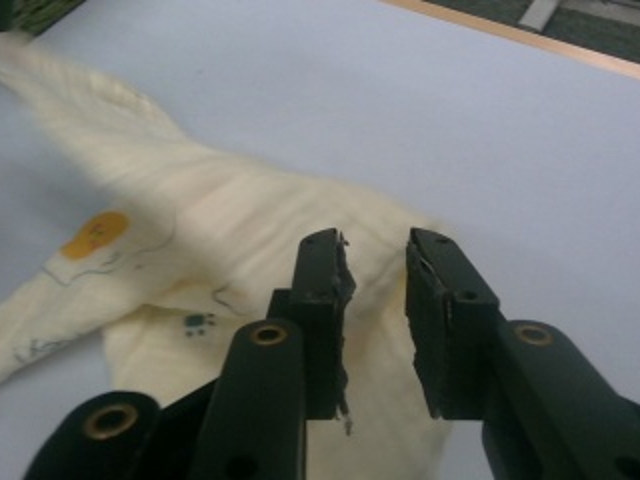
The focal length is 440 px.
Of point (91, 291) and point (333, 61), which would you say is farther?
point (333, 61)

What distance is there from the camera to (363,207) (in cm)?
23.6

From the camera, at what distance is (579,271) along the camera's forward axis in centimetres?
21.7

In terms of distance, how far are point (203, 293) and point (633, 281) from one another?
21.6 centimetres

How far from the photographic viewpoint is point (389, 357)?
202 millimetres

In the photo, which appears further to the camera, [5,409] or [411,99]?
[411,99]

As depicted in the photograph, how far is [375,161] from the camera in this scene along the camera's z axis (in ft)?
0.864

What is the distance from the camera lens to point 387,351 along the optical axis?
0.204 m

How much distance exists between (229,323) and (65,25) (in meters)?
0.307

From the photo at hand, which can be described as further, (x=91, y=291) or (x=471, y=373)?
(x=91, y=291)

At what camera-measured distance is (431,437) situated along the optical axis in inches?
7.36

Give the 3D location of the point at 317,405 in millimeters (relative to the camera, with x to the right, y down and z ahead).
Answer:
(0, 29, 77)

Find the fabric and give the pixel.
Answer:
[215,231]

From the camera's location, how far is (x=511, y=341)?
0.067m

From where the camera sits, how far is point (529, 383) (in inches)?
2.26

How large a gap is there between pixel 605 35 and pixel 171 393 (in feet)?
4.959

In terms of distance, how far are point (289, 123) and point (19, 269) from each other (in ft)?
0.589

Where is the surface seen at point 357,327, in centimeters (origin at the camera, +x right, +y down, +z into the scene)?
(1.8, 4.2, 20.7)
